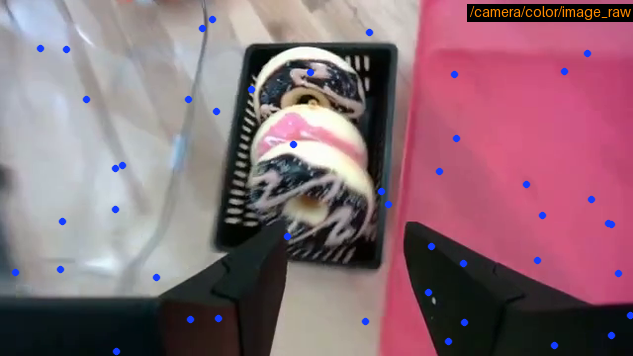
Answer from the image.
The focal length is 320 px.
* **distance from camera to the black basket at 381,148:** 8.3 inches.
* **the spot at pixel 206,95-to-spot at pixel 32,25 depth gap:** 2.6 inches.
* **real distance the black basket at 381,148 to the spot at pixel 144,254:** 8.8 inches.
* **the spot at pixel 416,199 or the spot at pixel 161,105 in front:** The spot at pixel 416,199.
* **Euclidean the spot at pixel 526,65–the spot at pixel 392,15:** 4.7 inches.
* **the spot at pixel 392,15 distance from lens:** 11.3 inches.
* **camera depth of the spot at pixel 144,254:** 11.1 inches.
